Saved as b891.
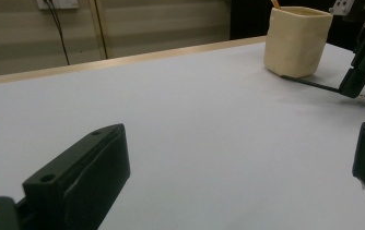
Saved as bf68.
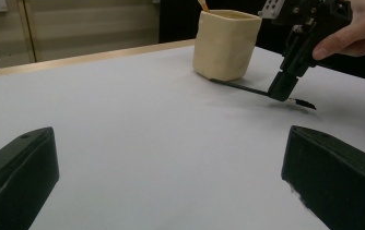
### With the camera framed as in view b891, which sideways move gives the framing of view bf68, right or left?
right

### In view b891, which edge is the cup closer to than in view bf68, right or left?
right

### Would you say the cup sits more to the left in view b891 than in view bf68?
no

